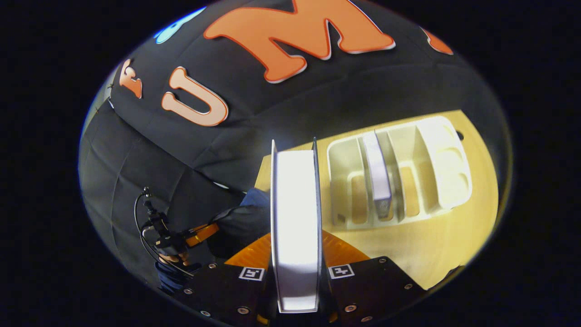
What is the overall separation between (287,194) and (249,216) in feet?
1.027

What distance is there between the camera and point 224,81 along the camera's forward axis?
302mm

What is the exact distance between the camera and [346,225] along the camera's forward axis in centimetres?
41.0

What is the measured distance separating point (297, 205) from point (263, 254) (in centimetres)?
5.3

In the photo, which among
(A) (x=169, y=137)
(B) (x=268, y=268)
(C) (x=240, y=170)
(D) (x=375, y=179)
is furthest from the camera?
(C) (x=240, y=170)

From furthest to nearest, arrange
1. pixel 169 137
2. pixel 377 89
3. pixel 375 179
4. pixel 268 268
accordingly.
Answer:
pixel 169 137 → pixel 377 89 → pixel 375 179 → pixel 268 268

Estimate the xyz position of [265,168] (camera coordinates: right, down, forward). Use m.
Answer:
(-0.141, 0.011, 0.793)

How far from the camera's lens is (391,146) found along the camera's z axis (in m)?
0.301

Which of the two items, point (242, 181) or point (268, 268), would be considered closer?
point (268, 268)

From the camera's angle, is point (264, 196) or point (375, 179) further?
point (264, 196)

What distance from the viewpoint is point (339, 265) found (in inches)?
2.76

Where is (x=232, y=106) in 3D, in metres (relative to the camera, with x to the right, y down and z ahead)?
(-0.191, -0.224, 0.405)

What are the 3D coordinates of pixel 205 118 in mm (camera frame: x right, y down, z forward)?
(-321, -205, 448)

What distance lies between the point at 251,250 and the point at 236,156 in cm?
66.3

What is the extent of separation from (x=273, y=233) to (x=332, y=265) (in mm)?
52

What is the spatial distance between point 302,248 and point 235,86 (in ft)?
1.414

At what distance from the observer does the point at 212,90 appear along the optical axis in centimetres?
32.8

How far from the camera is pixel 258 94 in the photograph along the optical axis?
36.1 centimetres

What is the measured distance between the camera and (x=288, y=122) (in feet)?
1.636

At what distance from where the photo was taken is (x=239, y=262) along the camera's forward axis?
0.253 feet

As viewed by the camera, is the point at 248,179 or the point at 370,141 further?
the point at 248,179

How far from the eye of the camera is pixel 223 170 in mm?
747

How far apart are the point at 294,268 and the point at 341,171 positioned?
0.384m
